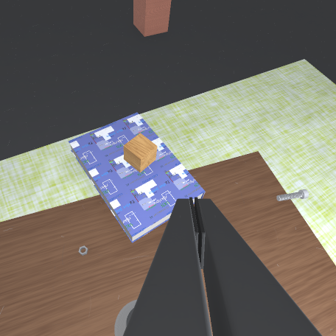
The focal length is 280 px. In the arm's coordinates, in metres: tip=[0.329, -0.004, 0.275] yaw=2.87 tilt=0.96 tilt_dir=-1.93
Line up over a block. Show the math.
Block: pixel (140, 152)
Going straight down, the gripper lands at: (148, 312)
Gap right in the image: about -0.026 m
Gap up in the image: about 0.247 m
Image right, in the arm's axes = (cos(yaw), sin(yaw)) = (cos(2.87), sin(2.87)) = (-0.963, 0.268)
Image up, in the arm's axes = (-sin(yaw), cos(yaw)) = (-0.268, -0.963)
Move = gap right * image right + gap up * image up = -0.026 * (-0.963, 0.268) + 0.247 * (-0.268, -0.963) = (-0.041, -0.245) m
Goal = tip + move = (0.329, -0.004) + (-0.041, -0.245) = (0.288, -0.249) m
Distance to move = sqrt((-0.041)^2 + (-0.245)^2) = 0.248 m
Lined up before the move (within 0.02 m)? 0.248 >= 0.02, so no
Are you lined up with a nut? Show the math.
Nut: pixel (84, 252)
Going straight down, the gripper lands at: (148, 312)
Gap right in the image: about -0.107 m
Gap up in the image: about 0.086 m
Image right, in the arm's axes = (cos(yaw), sin(yaw)) = (cos(2.87), sin(2.87)) = (-0.963, 0.268)
Image up, in the arm's axes = (-sin(yaw), cos(yaw)) = (-0.268, -0.963)
Move = gap right * image right + gap up * image up = -0.107 * (-0.963, 0.268) + 0.086 * (-0.268, -0.963) = (0.080, -0.111) m
Goal = tip + move = (0.329, -0.004) + (0.080, -0.111) = (0.409, -0.115) m
Distance to move = sqrt(0.080^2 + (-0.111)^2) = 0.137 m
Lined up (within 0.02 m)? 0.137 >= 0.02, so no
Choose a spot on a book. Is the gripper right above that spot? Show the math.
Book: pixel (129, 186)
Going straight down, the gripper lands at: (148, 312)
Gap right in the image: about -0.043 m
Gap up in the image: about 0.204 m
Image right, in the arm's axes = (cos(yaw), sin(yaw)) = (cos(2.87), sin(2.87)) = (-0.963, 0.268)
Image up, in the arm's axes = (-sin(yaw), cos(yaw)) = (-0.268, -0.963)
Move = gap right * image right + gap up * image up = -0.043 * (-0.963, 0.268) + 0.204 * (-0.268, -0.963) = (-0.013, -0.208) m
Goal = tip + move = (0.329, -0.004) + (-0.013, -0.208) = (0.316, -0.212) m
Distance to move = sqrt((-0.013)^2 + (-0.208)^2) = 0.208 m
Lined up (within 0.02 m)? 0.208 >= 0.02, so no
